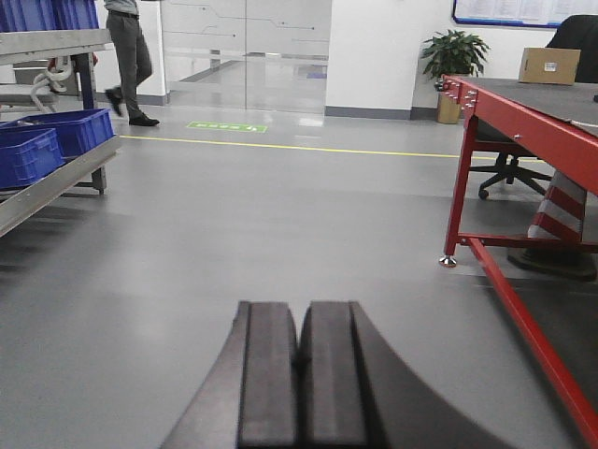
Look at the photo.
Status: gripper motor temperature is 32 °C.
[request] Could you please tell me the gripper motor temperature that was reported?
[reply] 32 °C
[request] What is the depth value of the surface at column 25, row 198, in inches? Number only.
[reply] 67.1
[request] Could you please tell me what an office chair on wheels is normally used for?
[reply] It is normally used for sitting at a desk or workstation while being able to roll around easily.
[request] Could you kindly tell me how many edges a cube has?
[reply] Twelve edges
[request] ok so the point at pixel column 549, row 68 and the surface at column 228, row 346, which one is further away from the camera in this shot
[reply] point at pixel column 549, row 68
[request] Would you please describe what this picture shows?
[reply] It shows an indoor workspace with a smooth grey floor, a red-framed table on the right, blue bins on a rack at the left, a person's legs in the background, and dark gripper fingers at the bottom.
